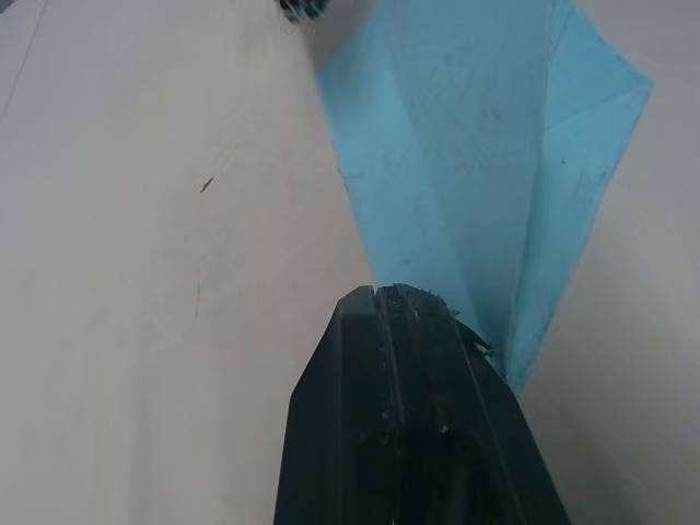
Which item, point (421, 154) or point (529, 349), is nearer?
point (529, 349)

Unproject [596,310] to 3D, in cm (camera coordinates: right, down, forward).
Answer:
(4.9, 1.0, 8.6)

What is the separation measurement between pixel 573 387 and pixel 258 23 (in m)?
0.203

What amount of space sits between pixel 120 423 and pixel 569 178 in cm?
16.1

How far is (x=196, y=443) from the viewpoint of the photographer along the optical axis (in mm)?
129

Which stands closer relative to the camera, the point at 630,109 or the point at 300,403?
the point at 300,403

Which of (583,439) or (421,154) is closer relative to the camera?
(583,439)

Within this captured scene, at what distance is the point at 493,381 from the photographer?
6.5 cm

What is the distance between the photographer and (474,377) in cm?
6.3

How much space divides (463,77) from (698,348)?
0.285 feet

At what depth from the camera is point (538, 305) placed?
0.289 ft

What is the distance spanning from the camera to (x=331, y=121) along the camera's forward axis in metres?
0.148

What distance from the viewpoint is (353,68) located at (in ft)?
0.497

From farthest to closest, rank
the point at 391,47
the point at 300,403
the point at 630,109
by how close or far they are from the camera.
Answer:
the point at 391,47 > the point at 630,109 > the point at 300,403

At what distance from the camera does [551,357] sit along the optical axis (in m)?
0.085

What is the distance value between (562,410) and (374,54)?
0.405 ft

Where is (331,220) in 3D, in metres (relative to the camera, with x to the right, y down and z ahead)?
(-0.006, -0.013, 0.132)

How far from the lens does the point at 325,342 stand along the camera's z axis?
71mm

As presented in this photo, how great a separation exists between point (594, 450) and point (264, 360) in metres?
0.086

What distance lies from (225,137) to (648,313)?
0.164 meters

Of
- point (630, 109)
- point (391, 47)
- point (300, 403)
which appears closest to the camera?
point (300, 403)

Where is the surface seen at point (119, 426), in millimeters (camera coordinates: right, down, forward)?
(-82, 58, 151)

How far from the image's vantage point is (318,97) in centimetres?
15.8
